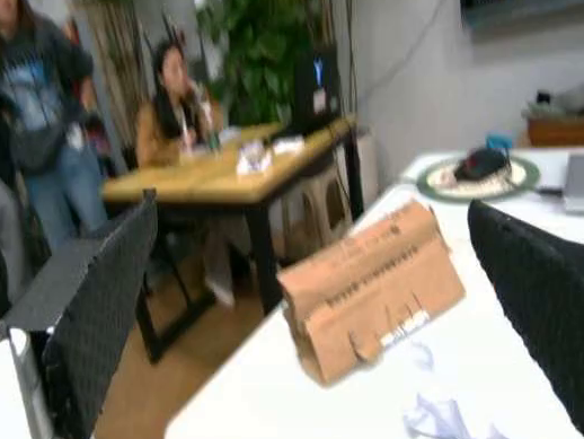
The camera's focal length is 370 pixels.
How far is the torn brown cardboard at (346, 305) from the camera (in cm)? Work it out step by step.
True size ≈ 21.2 cm
Endpoints: (292, 335), (448, 252)
Size in pixels = √((448 − 292)² + (335 − 252)²) = 177 px
Distance = focal length × true size ÷ size in pixels = 370 × 21.2 ÷ 177 = 44.3 cm
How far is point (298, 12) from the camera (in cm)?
248.8
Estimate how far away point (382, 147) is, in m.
2.774
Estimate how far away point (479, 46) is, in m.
2.214
